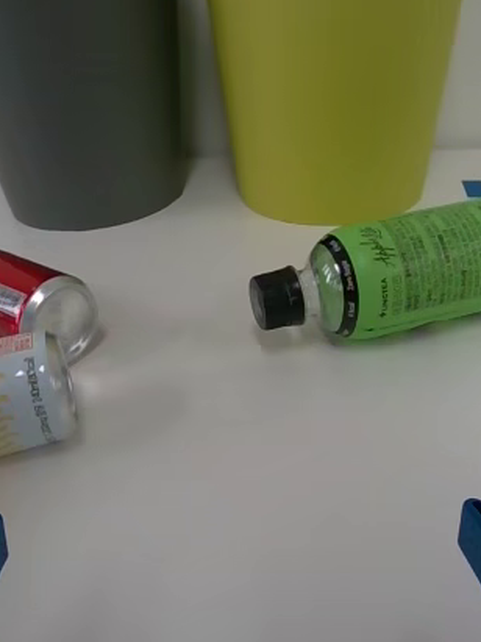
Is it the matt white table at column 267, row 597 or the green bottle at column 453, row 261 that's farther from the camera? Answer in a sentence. Checking the matt white table at column 267, row 597 against the green bottle at column 453, row 261, the farther from the camera turns out to be the green bottle.
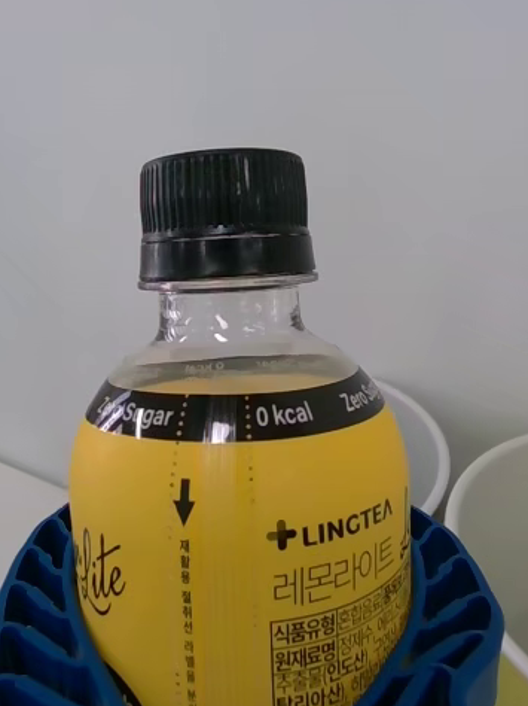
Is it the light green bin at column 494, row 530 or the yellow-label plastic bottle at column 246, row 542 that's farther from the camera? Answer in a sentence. Checking the light green bin at column 494, row 530 against the yellow-label plastic bottle at column 246, row 542, the farther from the camera turns out to be the light green bin.
